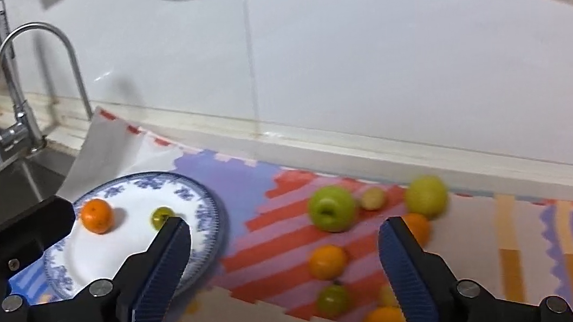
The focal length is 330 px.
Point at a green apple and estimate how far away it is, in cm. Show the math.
Pixel: (332, 208)
Edge pixels: (307, 209), (358, 209)
Size in the image = 358 - 307 = 51 px
Real size ≈ 5.2 cm
Distance from the camera = focal length * real size / size in the image = 330 * 5.2 / 51 = 33.6 cm
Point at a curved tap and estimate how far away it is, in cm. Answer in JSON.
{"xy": [69, 48], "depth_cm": 36.2}
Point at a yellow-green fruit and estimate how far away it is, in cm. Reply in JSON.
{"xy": [427, 196], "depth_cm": 31.6}
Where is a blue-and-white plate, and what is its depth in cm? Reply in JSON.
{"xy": [203, 218], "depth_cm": 35.0}
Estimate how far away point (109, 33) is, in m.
0.45
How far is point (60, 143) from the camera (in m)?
0.55
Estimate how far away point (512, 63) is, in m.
0.28
